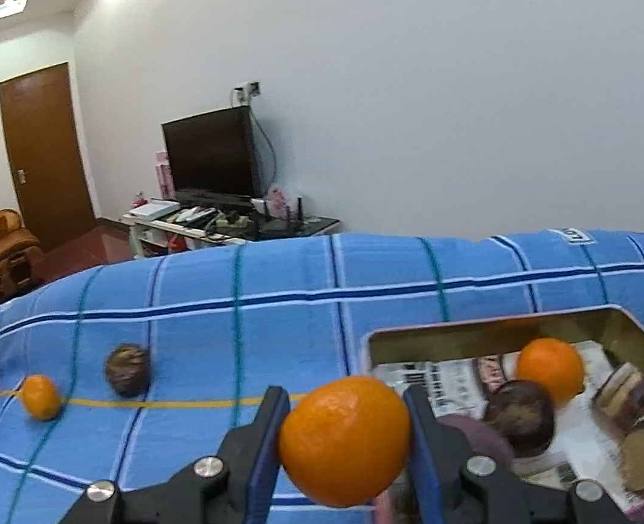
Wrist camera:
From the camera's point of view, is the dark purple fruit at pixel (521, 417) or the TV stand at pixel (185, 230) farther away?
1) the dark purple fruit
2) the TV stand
2
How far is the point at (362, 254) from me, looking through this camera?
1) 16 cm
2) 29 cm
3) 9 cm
2
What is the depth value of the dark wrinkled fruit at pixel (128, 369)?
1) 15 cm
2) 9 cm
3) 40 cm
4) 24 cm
4
